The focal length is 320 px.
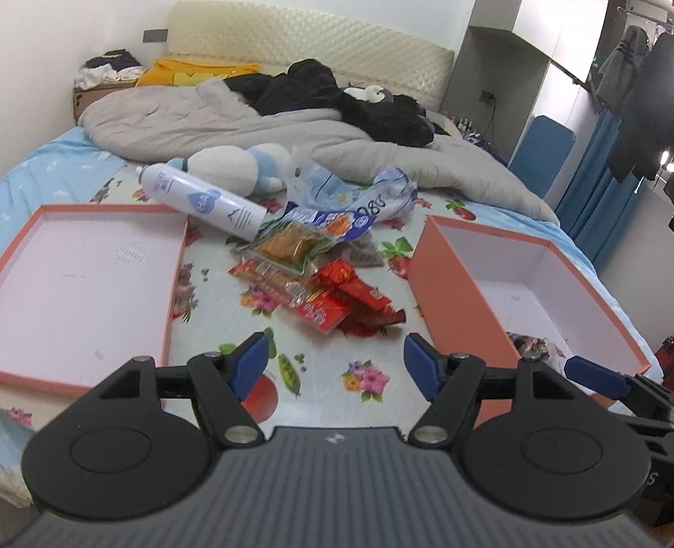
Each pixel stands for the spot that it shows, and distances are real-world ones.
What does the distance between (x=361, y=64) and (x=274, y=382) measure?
1912mm

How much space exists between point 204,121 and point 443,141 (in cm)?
84.1

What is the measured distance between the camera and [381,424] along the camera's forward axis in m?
0.311

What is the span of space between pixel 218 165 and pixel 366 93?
1.213 metres

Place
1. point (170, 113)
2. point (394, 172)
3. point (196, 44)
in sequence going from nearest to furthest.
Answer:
1. point (394, 172)
2. point (170, 113)
3. point (196, 44)

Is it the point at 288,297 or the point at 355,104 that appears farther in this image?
the point at 355,104

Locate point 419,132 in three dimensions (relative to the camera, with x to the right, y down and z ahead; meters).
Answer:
(0.255, -0.435, 0.905)

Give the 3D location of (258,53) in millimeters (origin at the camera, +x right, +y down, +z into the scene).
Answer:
(-455, -1269, 1504)

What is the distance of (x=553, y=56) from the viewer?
125.8 cm

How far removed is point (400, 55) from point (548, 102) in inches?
39.11

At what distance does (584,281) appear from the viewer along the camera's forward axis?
444 millimetres

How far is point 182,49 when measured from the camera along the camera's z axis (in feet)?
4.537

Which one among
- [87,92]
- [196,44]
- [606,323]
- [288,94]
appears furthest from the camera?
[196,44]

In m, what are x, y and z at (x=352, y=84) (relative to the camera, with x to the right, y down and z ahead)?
(0.090, -1.139, 1.696)

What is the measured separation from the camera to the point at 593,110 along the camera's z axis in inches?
59.57

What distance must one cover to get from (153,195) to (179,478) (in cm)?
48.3

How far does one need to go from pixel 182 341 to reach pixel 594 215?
2.529 metres

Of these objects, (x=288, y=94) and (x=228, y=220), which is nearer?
(x=228, y=220)

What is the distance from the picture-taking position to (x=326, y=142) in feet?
2.379

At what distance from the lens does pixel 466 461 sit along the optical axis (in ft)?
0.166

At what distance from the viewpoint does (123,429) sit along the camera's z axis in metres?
0.053

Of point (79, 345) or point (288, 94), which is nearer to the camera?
point (79, 345)

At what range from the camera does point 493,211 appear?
0.852 meters
